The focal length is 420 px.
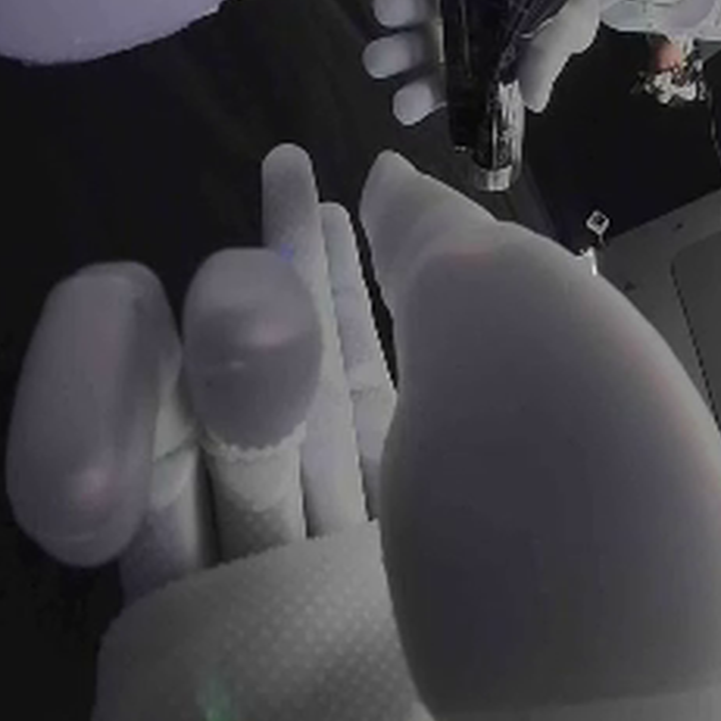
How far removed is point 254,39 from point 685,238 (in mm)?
2552

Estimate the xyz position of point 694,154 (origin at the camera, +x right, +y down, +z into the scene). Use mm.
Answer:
(2165, -1078, 2030)

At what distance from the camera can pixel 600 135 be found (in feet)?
7.645

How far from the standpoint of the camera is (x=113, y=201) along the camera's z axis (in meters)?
0.606

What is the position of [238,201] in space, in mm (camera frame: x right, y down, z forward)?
(-252, -251, 817)

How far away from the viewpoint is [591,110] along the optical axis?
7.516 ft

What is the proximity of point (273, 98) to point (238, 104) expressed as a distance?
11.8 cm

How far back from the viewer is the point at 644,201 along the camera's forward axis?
2370mm

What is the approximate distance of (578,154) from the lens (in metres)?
2.480

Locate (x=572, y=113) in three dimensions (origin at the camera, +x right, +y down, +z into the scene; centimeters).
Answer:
(139.3, -133.5, 236.8)

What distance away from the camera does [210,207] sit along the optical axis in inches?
29.99

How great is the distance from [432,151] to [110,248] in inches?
49.28

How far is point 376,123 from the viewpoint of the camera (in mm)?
1275

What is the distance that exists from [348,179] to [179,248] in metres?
0.555

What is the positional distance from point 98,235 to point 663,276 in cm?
262.1

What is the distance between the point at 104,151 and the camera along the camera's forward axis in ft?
1.967

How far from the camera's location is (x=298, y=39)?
104.8cm
